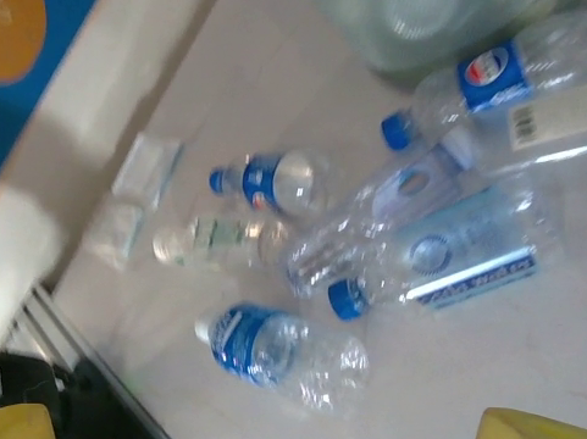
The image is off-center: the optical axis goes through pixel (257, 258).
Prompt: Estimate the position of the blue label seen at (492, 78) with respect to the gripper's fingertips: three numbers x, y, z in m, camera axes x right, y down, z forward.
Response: (0.165, -0.161, 0.243)

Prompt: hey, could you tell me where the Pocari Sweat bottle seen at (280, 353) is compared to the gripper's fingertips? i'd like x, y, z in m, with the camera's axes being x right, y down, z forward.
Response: (0.016, 0.041, 0.287)

